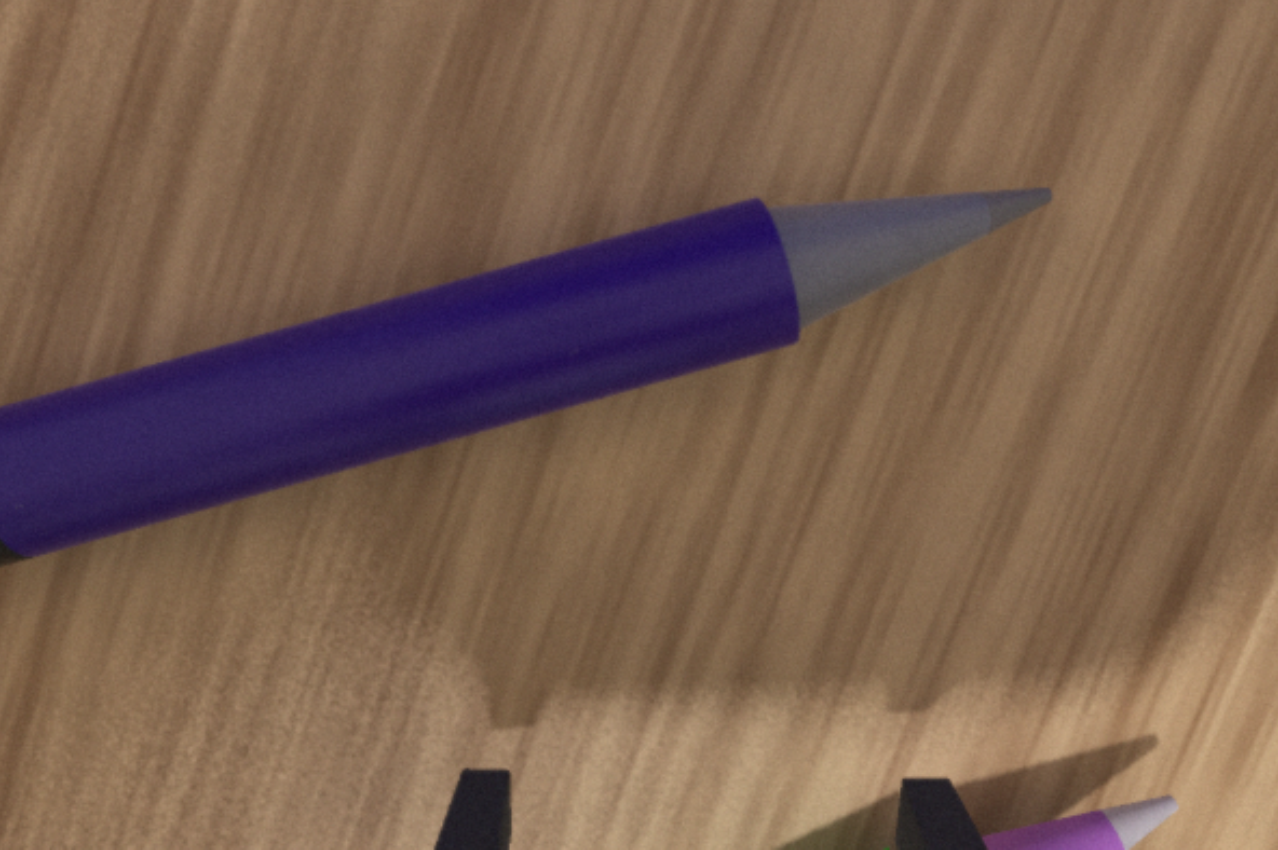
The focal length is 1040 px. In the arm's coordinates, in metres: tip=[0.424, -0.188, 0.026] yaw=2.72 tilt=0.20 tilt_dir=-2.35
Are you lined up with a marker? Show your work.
Marker: at (419, 369)
Going straight down, the gripper lands at: (685, 733)
Error right in the picture ≈ -0.033 m
Error up in the picture ≈ 0.052 m
Picture right, in the arm's axes = (cos(yaw), sin(yaw)) = (cos(2.72), sin(2.72)) = (-0.912, 0.409)
Picture up, in the arm's axes = (-sin(yaw), cos(yaw)) = (-0.409, -0.912)
Move = error right · picture right + error up · picture up = -0.033 · (-0.912, 0.409) + 0.052 · (-0.409, -0.912) = (0.009, -0.061) m
Target = tip + move = (0.424, -0.188) + (0.009, -0.061) = (0.433, -0.249) m
Distance to move = √(0.009² + (-0.061)²) = 0.062 m
Lined up (within 0.02 m)? 0.062 ≥ 0.02, so no
